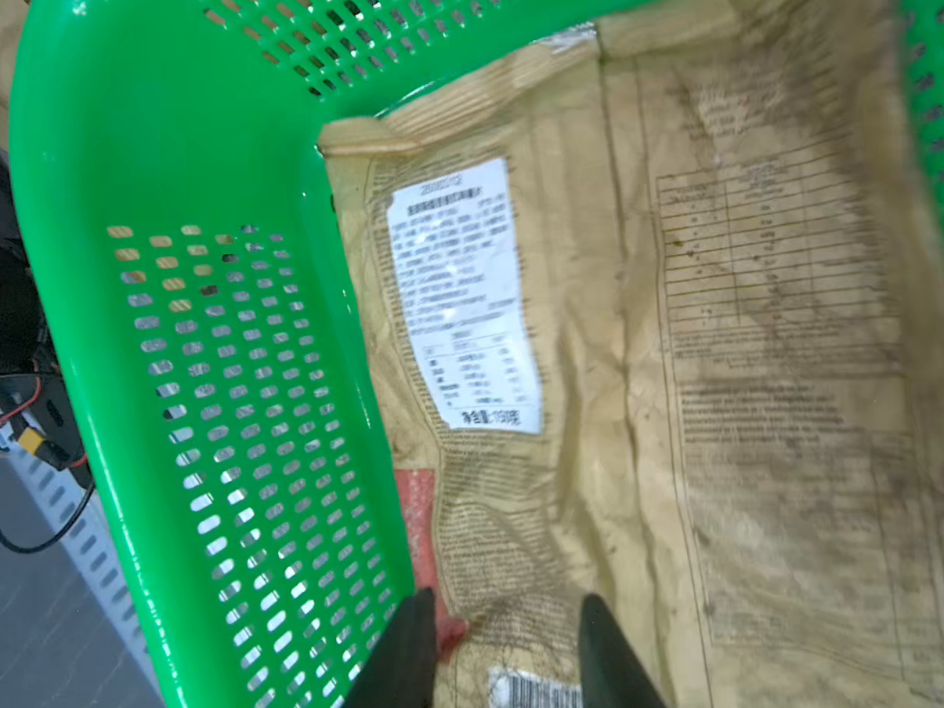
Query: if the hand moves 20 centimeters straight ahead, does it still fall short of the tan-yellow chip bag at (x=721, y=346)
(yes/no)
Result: no
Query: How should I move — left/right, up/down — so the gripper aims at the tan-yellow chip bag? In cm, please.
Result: 6.8 centimeters to the right / 0.5 centimeters up
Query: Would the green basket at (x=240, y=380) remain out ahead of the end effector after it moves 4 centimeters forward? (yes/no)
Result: yes
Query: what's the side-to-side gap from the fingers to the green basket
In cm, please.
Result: 9.8 centimeters to the left
